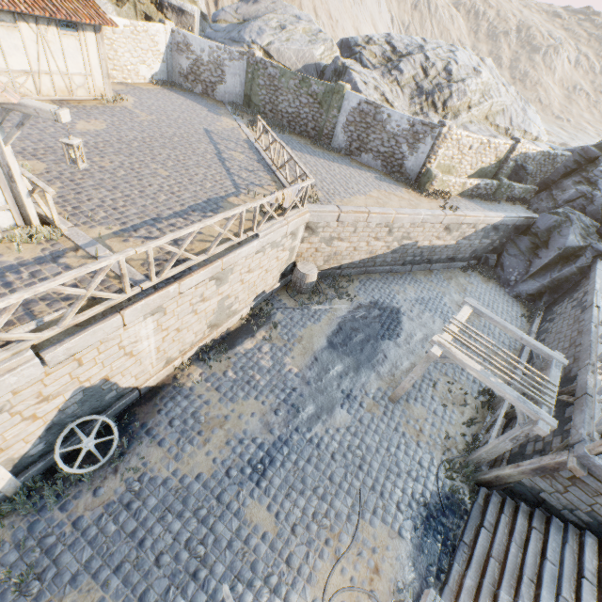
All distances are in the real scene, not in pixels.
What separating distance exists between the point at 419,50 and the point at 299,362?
26.4 metres

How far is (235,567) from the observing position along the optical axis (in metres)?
6.22

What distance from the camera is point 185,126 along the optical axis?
15.1m

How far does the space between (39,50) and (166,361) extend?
14.3 m

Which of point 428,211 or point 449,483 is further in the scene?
point 428,211

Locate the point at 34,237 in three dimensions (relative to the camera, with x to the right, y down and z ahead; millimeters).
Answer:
(-6098, -1452, 6883)

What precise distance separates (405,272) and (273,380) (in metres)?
10.3

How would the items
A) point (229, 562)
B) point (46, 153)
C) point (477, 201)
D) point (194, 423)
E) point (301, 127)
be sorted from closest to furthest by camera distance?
point (229, 562) → point (194, 423) → point (46, 153) → point (477, 201) → point (301, 127)

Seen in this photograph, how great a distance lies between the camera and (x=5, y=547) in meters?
5.67

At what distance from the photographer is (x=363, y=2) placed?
57.4 m

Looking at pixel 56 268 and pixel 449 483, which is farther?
pixel 449 483

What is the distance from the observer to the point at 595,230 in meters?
15.8

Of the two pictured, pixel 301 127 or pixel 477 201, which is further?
pixel 301 127

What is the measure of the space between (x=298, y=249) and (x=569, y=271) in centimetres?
1454

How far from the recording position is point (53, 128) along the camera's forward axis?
1148 cm

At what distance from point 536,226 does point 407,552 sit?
17890 millimetres

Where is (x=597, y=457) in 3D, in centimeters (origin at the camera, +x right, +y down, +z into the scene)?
(621, 328, 630)

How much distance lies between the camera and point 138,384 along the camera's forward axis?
806cm

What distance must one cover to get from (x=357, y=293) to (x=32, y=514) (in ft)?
40.0

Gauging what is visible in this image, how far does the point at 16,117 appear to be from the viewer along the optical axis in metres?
11.4

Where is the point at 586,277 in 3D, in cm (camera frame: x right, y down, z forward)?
(1440, -116, 1518)

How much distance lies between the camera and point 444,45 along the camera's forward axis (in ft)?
80.6

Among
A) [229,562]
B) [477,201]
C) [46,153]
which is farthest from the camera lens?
[477,201]
